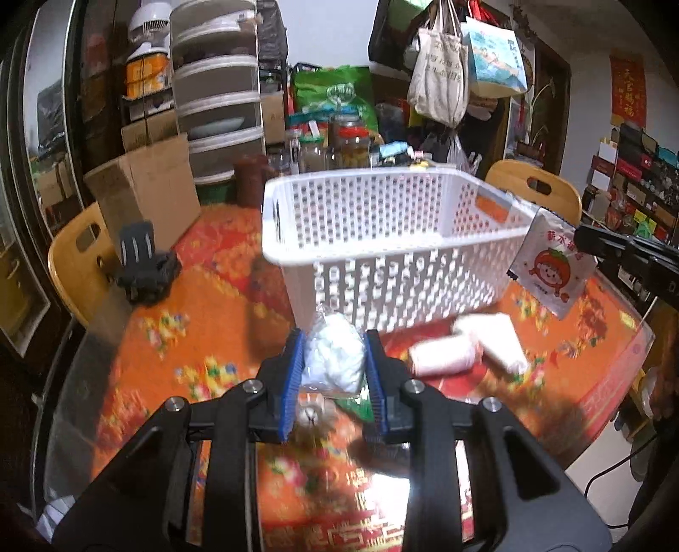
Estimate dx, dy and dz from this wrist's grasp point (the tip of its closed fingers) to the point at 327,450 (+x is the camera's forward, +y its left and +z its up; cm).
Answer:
(4.7, 0.4, -11.2)

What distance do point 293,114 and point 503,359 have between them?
1149 mm

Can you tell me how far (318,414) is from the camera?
17.4cm

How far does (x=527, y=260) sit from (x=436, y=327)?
14.2 centimetres

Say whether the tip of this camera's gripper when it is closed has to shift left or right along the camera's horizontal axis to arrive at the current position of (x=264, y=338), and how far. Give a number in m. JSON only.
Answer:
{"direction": "left", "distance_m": 0.075}

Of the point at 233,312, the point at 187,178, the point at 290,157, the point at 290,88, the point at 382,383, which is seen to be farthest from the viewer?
the point at 290,88

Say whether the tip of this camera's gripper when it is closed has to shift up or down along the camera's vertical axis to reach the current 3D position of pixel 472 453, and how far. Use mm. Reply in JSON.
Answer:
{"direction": "down", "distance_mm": 21}

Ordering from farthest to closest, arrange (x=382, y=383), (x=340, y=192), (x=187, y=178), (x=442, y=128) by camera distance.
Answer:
(x=442, y=128)
(x=187, y=178)
(x=340, y=192)
(x=382, y=383)

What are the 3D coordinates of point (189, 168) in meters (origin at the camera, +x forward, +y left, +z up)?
(0.481, 0.313, 0.223)

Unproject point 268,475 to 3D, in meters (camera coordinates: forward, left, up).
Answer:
(0.157, 0.051, -0.164)

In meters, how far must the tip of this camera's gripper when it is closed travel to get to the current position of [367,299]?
0.090

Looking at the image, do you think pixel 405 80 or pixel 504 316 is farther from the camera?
pixel 405 80

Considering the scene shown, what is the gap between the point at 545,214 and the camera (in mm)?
145

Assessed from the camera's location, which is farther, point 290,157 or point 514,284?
point 290,157

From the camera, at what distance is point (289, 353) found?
101mm

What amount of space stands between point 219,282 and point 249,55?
22.24 inches

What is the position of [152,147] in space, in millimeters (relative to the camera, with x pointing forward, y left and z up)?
(335, 310, 210)

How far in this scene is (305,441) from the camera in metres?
0.184

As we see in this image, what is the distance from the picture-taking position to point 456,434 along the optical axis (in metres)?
0.064

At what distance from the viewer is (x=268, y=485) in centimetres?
14.9

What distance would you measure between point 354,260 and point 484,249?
4.91 inches

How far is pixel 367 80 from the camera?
978 millimetres

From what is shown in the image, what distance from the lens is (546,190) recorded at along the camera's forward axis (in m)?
0.668

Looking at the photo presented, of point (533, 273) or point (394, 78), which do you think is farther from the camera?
point (394, 78)

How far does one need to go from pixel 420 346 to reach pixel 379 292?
7.2cm

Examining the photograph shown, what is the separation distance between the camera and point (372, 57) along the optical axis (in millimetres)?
781

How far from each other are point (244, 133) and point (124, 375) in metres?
0.576
